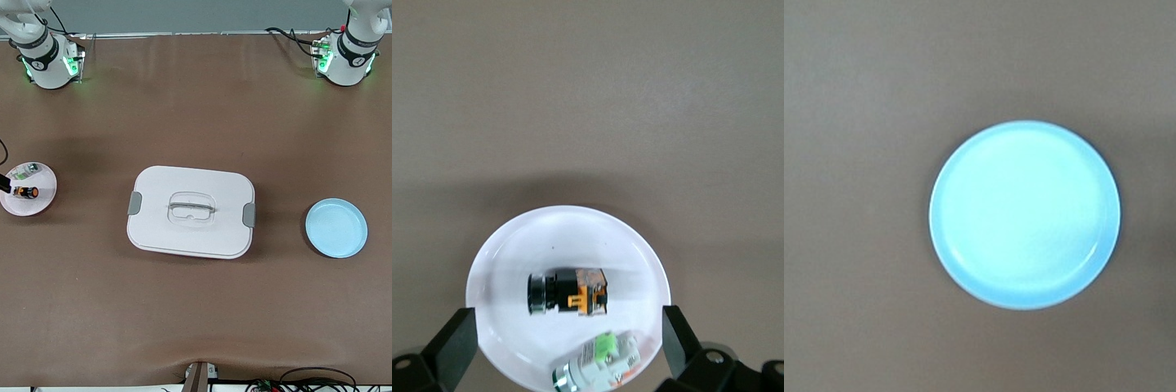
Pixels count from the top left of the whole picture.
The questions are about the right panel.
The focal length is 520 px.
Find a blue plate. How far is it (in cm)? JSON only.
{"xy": [1024, 216], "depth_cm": 51.8}
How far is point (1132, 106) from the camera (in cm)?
49.6
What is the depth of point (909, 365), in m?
0.566
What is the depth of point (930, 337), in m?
0.557
